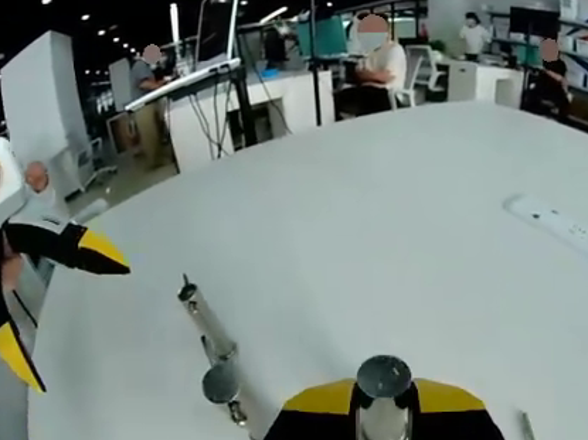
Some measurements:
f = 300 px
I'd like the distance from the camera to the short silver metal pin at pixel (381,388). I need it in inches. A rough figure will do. 4 inches.
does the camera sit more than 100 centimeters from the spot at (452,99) Yep.
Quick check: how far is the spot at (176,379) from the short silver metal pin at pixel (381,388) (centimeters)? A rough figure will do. 16 centimeters.
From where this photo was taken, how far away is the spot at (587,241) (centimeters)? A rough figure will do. 20 centimeters.
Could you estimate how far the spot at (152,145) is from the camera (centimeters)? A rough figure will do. 312 centimeters.
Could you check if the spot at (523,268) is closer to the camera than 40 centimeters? Yep.
